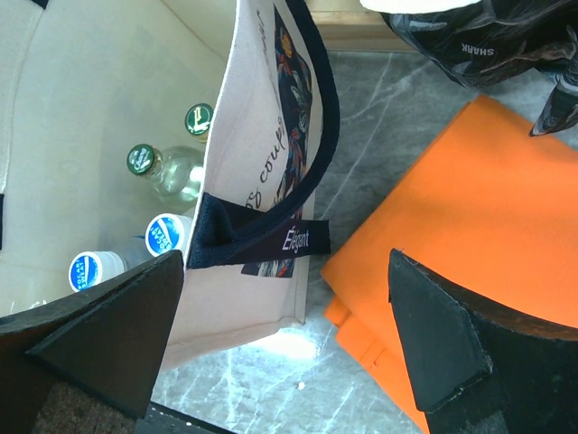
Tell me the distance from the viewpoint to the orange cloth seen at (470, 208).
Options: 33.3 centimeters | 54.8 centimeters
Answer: 33.3 centimeters
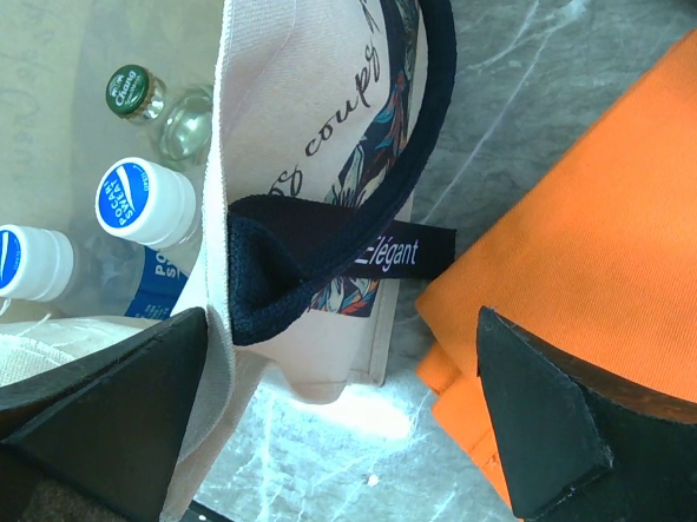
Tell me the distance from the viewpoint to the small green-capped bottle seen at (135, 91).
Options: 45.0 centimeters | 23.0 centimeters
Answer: 23.0 centimeters
